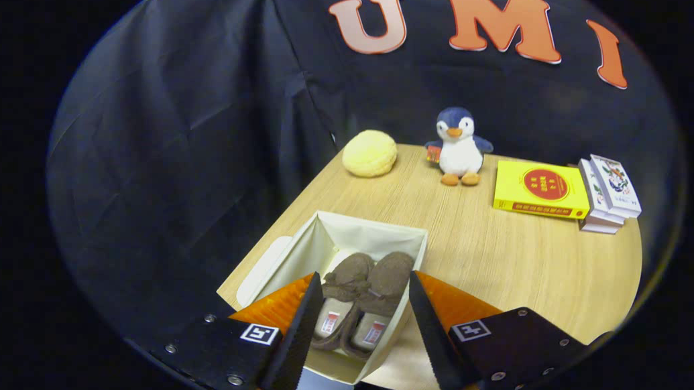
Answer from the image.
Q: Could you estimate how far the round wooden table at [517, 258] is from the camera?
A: 34.5 centimeters.
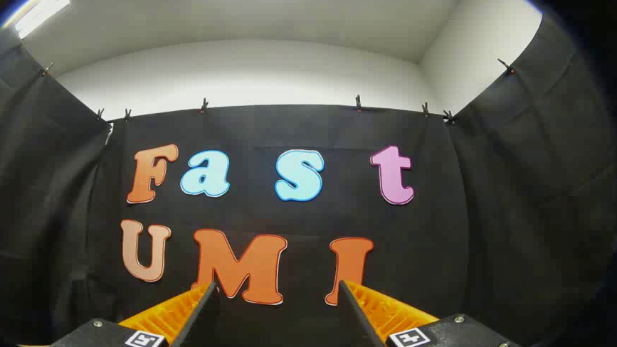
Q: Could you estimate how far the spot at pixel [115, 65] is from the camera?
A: 183.0 centimeters.
